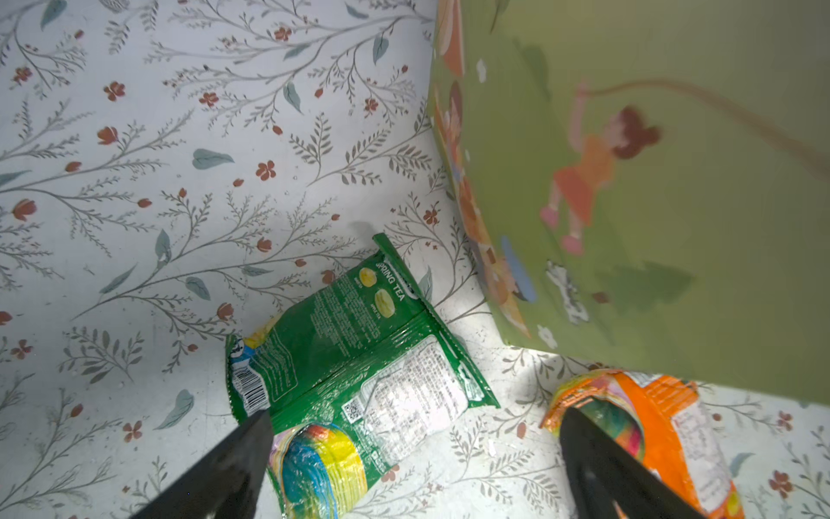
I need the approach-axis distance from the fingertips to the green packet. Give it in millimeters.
78 millimetres

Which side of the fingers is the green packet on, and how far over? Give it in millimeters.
left: 34 millimetres

